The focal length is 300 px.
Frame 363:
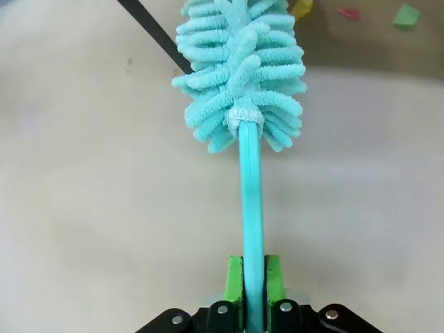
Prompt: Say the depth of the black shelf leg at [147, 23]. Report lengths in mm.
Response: 173

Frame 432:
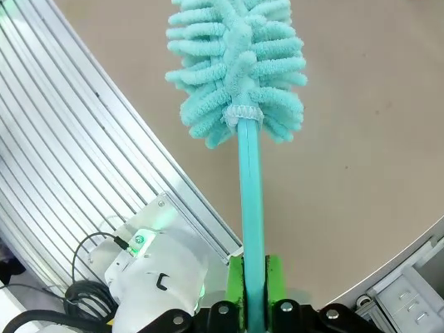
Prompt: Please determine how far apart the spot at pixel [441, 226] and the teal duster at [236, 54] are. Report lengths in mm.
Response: 1671

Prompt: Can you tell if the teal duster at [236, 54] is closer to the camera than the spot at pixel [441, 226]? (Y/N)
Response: Y

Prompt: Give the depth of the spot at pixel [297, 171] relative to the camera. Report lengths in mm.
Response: 391

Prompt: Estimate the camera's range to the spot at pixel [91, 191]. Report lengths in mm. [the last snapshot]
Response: 545

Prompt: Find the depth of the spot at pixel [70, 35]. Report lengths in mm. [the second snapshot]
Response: 489

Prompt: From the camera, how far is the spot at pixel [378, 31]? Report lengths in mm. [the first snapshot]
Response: 250

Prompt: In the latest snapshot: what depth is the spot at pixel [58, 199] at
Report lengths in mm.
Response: 549

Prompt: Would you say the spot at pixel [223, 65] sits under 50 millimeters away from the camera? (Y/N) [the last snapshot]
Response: N

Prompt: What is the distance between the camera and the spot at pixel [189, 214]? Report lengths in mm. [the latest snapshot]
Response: 548

